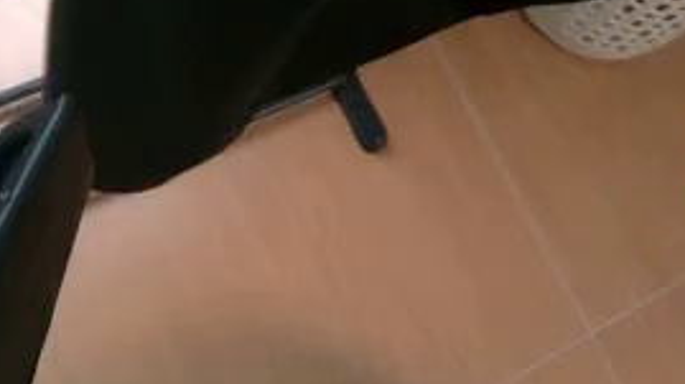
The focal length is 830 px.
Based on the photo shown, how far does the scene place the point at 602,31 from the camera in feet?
4.182

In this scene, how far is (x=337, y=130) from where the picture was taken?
127.3cm

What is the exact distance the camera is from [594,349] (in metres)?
1.270

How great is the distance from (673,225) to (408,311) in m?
0.483

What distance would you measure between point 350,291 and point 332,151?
213 millimetres

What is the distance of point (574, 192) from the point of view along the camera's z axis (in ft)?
4.392

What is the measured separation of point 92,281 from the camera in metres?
1.125

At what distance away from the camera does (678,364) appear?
4.245ft

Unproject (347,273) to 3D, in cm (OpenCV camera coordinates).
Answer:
(0.6, 11.7, 121.3)

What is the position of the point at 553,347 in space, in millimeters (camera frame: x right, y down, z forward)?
(315, 231, 1256)

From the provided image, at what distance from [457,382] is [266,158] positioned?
1.400 feet

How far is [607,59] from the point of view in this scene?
1.431m

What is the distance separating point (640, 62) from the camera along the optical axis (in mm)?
1446

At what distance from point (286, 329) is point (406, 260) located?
0.206 m

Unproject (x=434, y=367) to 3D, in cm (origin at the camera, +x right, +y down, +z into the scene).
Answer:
(13.0, 25.1, 120.5)

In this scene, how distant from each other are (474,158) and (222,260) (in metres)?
0.428

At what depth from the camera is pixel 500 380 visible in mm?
1224

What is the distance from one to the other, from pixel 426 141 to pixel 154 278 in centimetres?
46.5
